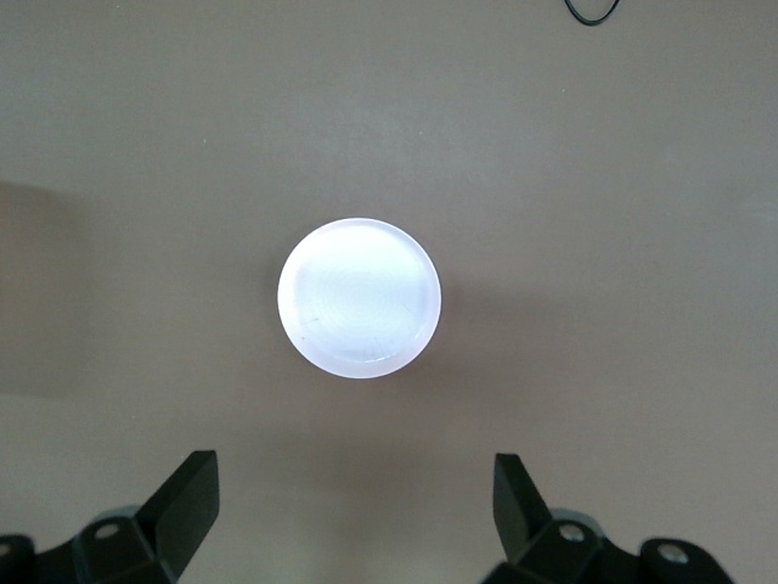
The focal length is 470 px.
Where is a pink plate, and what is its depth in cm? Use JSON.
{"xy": [360, 298], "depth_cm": 54.7}
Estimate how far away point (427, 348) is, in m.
0.560
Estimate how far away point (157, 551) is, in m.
0.112
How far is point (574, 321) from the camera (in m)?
0.550
